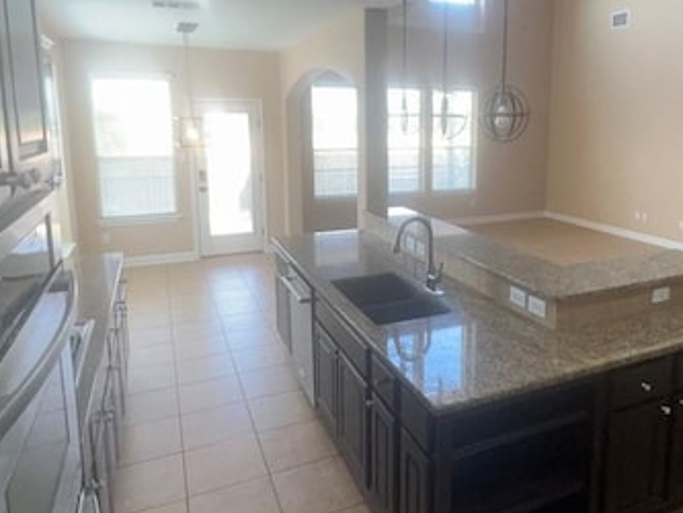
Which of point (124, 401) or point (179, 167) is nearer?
point (124, 401)

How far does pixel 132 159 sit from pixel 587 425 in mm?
5941

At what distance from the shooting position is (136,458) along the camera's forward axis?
321cm

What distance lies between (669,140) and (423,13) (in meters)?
3.91

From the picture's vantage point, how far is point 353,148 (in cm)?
754

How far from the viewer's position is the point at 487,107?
8.12 m

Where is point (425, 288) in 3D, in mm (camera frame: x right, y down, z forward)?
(476, 157, 2904)

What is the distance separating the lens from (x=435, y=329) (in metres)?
2.41

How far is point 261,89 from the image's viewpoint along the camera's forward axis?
684 cm

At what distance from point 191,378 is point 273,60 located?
172 inches

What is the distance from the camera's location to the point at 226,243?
7.31m

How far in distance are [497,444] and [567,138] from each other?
7.48 meters

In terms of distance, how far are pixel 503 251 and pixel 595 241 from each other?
4995 mm

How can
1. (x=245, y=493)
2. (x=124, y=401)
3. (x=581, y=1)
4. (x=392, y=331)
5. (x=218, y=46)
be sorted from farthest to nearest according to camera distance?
(x=581, y=1) > (x=218, y=46) > (x=124, y=401) > (x=245, y=493) > (x=392, y=331)

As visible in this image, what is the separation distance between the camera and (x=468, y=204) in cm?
852

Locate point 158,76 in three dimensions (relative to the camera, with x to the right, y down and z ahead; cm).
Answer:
(-209, -215, 644)

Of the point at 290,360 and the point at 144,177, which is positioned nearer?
the point at 290,360

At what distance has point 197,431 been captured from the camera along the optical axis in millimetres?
3419

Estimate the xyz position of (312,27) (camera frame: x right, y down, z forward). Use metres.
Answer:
(-0.25, -2.19, 4.94)

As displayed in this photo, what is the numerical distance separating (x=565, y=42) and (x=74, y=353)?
842cm

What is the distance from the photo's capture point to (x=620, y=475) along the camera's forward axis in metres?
2.19

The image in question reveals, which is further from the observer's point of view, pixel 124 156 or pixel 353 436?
pixel 124 156

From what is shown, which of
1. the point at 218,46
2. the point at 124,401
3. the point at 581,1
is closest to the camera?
the point at 124,401
